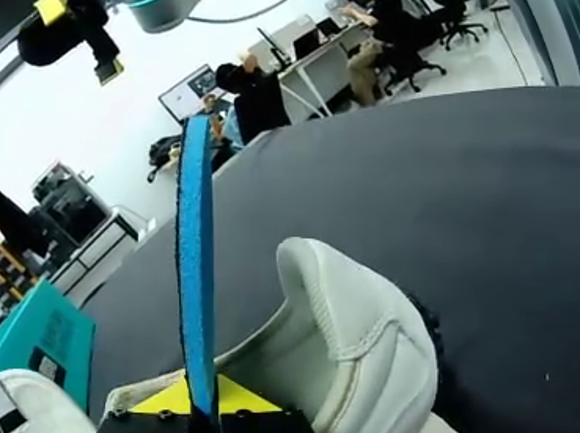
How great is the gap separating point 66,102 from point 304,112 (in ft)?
7.806

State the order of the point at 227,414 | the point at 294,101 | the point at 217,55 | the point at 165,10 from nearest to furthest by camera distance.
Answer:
the point at 227,414 → the point at 165,10 → the point at 217,55 → the point at 294,101

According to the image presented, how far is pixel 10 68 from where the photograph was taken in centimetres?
201.7

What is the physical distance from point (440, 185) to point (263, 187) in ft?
1.131

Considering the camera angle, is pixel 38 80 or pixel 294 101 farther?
pixel 294 101

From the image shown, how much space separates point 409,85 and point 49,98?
336.5 cm

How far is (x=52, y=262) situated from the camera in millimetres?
2089

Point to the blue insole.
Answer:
[195,275]

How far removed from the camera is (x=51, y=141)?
232.6 centimetres

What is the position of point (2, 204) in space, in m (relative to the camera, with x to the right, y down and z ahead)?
(-1.842, -0.134, 1.570)

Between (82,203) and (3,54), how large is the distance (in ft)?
5.186

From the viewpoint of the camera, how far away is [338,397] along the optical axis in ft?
0.265

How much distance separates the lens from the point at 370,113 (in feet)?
1.854

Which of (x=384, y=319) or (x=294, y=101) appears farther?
(x=294, y=101)

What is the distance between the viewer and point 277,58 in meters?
3.134

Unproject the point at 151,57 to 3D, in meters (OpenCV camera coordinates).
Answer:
(-1.205, -1.557, 2.699)

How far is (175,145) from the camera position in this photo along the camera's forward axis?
8.865ft

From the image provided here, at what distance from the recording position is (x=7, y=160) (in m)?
2.133
